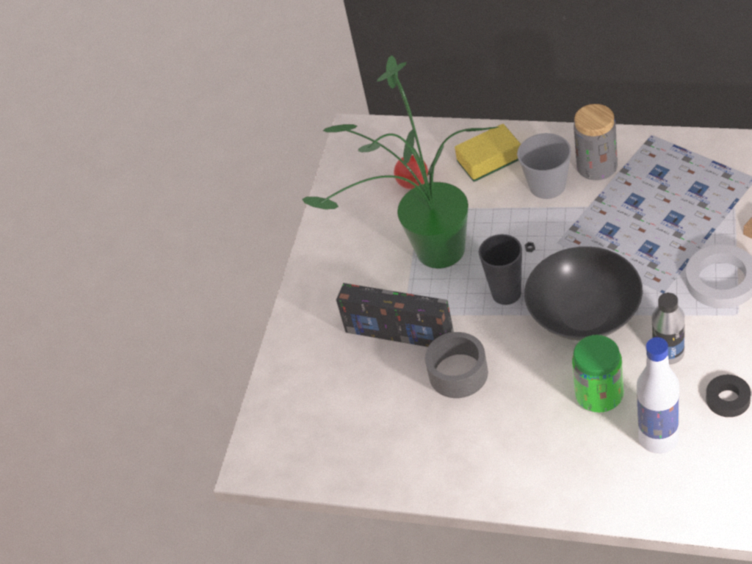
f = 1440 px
How far away does the jar located at (598, 374) sit from the point where this was shot?
(A) 8.2 m
(B) 2.1 m
(C) 3.4 m
(D) 5.3 m
B
How far back from the lens is the bowl located at (583, 292)?
(A) 2.4 m
(B) 4.7 m
(C) 9.5 m
(D) 18.9 m
A
If I'm looking through this camera, how far away is the sponge located at (487, 152)?
(A) 0.7 m
(B) 2.6 m
(C) 1.3 m
B
How far does the surface at (387, 165) lie from the point of view of this shot?
(A) 3.8 m
(B) 2.6 m
B
Nearer to camera: the surface at (562, 330), or the surface at (160, 364)?
(A) the surface at (562, 330)
(B) the surface at (160, 364)
A
Let me check the distance from the jar located at (598, 374) to the sponge located at (487, 152).
(A) 0.6 m
(B) 0.2 m
(C) 0.4 m
(D) 0.3 m
A
Distance from camera to the surface at (721, 386): does it exceed 5.1 m?
(A) No
(B) Yes
A
